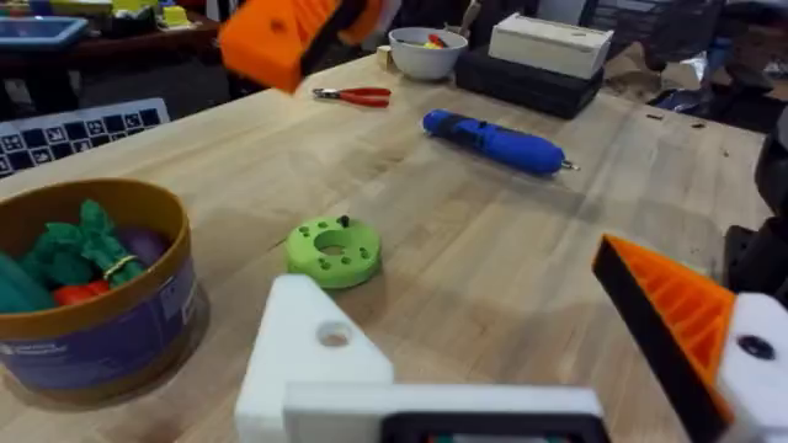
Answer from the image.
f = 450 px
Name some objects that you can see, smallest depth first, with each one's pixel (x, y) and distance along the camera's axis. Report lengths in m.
1. brown round tub: [113, 343]; 0.264 m
2. green round plastic part: [337, 252]; 0.430 m
3. blue electric screwdriver: [522, 151]; 0.576 m
4. black box: [552, 92]; 0.749 m
5. red-handled pliers: [363, 96]; 0.757 m
6. white box: [562, 48]; 0.757 m
7. white bowl: [419, 63]; 0.821 m
8. blue tray: [19, 33]; 1.159 m

